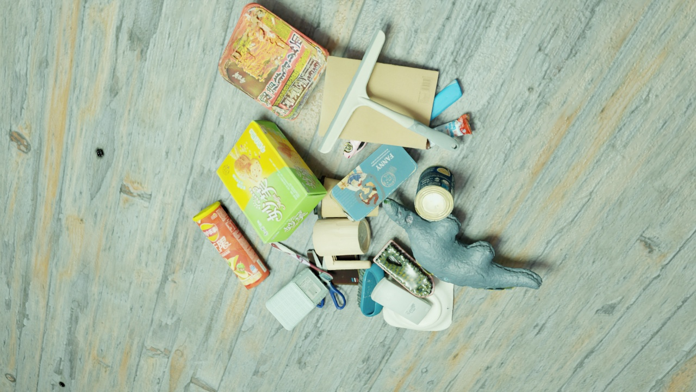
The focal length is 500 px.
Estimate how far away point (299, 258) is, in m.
1.15
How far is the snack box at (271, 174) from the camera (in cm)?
103.1
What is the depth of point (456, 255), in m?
0.99
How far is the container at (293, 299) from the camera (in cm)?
115.9
